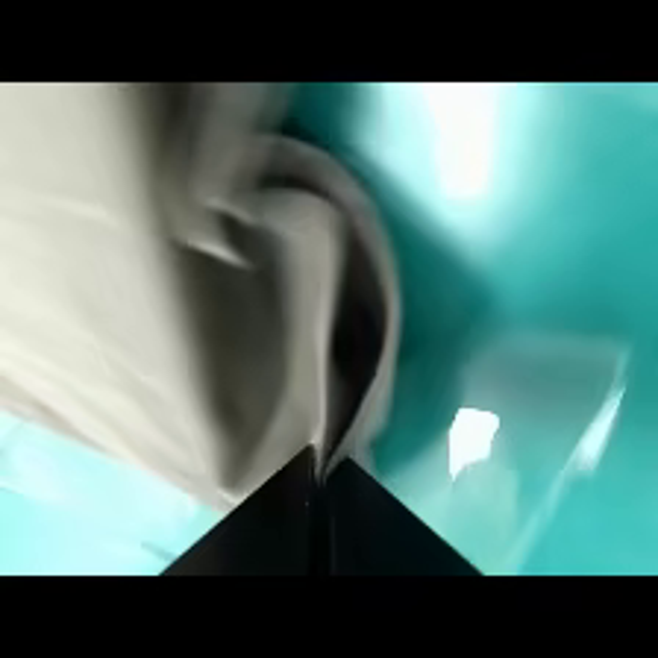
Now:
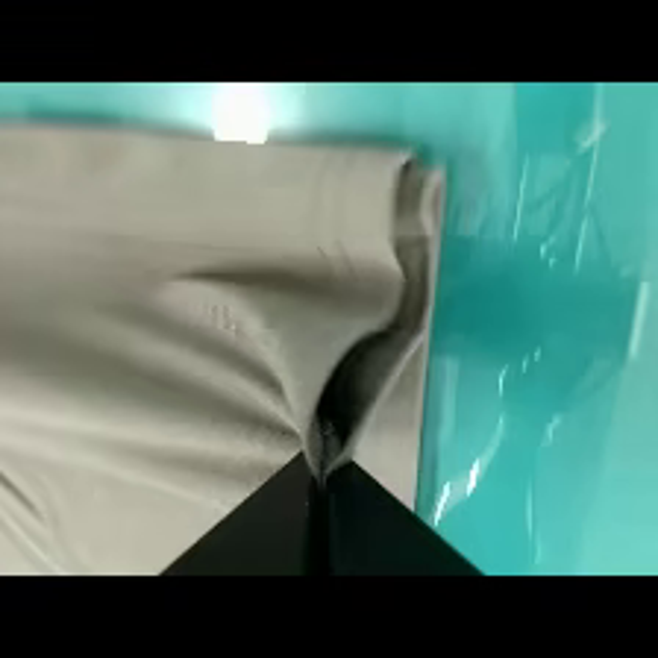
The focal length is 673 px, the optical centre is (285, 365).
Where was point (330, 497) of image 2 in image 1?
on the gripper
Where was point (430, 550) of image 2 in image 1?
on the gripper
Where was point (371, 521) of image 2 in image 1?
on the gripper
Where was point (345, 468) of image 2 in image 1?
on the gripper
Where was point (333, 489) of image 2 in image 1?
on the gripper
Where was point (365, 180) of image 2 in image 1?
out of view
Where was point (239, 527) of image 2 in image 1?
on the gripper
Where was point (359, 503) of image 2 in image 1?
on the gripper
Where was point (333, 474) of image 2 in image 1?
on the gripper
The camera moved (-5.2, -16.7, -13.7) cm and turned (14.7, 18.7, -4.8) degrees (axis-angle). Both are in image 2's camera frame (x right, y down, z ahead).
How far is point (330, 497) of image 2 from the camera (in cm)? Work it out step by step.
In image 1: it moves with the camera, so can't triangulate
Depth by eye ≈ 13.7 cm
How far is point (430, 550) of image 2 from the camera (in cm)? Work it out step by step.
In image 1: it moves with the camera, so can't triangulate
Depth by eye ≈ 11.0 cm
